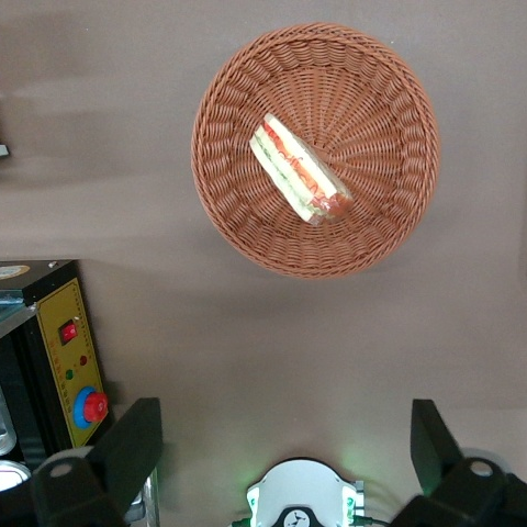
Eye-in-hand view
**For a two-finger grasp, how wide is the basket?**
Approximately 29 cm.

**How wide is the sandwich where the fingers would close on it?**
Approximately 5 cm.

**Not the pixel distance, the real one: how far is the basket @ (384, 219) from the sandwich @ (295, 170)?**
Approximately 15 cm.

**Do you think the basket or the sandwich is closer to the camera?**
The sandwich.

